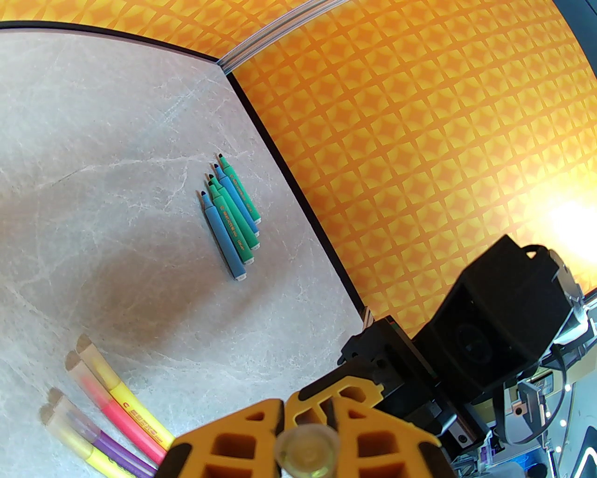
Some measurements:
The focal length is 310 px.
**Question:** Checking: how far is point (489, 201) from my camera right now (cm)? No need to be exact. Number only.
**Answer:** 63

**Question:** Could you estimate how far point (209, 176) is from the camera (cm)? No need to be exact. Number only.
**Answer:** 41

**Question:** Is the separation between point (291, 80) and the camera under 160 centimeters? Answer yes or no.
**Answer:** Yes.

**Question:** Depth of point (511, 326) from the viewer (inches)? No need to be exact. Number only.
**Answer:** 3

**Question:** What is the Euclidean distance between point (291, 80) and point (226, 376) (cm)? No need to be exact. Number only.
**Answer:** 65

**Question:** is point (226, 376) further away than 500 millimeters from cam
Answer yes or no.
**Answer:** No.

